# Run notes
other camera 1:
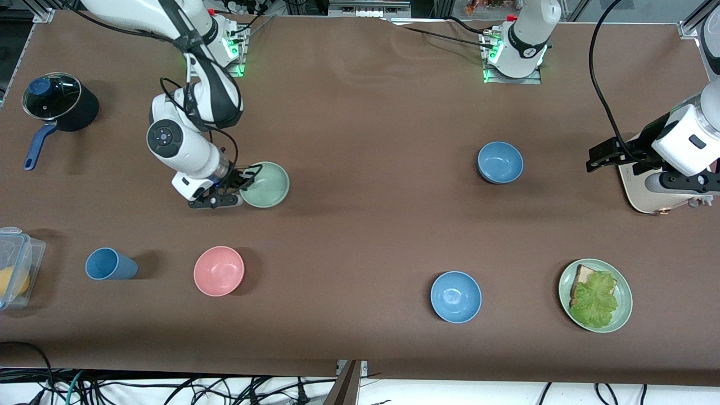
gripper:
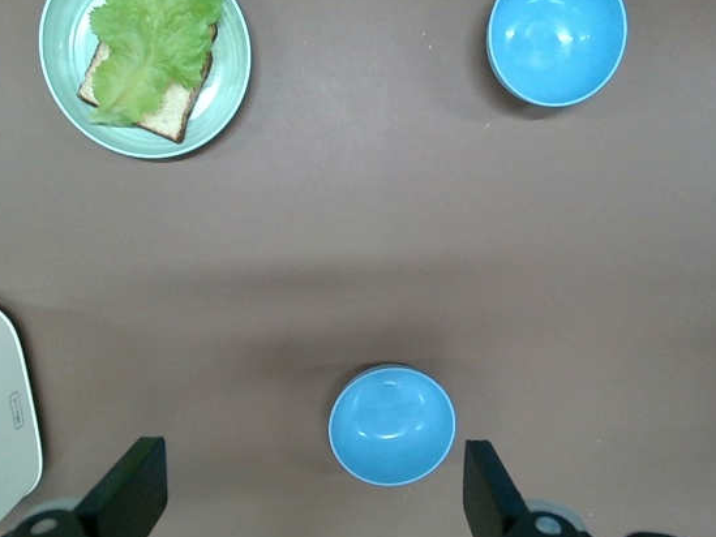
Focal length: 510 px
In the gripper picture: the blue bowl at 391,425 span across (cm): 13.6
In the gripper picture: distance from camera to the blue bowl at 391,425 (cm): 57.6
